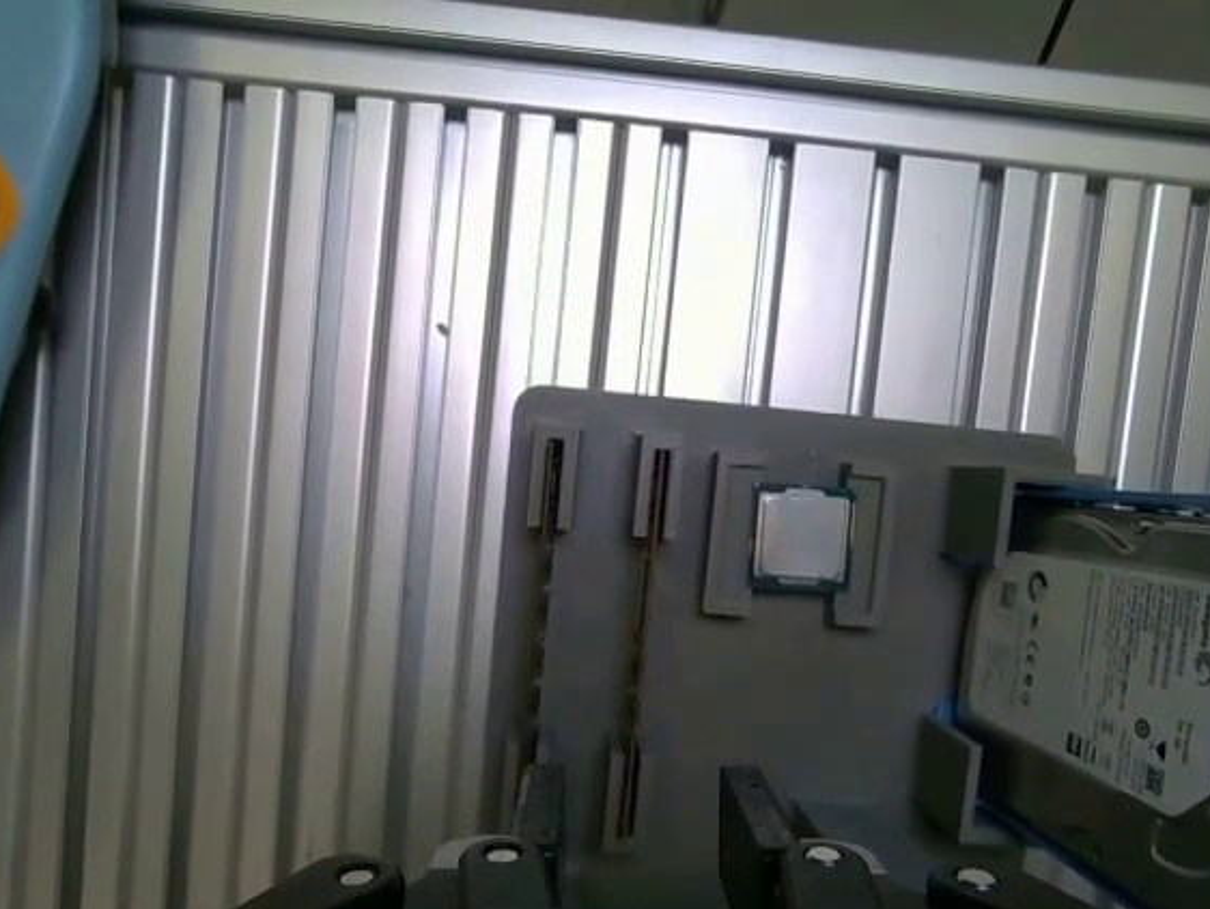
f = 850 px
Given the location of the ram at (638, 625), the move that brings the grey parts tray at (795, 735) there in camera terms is 2.3 in left, 1.6 in up and 0.3 in back.
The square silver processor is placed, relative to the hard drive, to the left in this shot.
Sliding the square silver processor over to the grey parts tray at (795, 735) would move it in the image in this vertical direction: down.
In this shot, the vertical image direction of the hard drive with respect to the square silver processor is down.
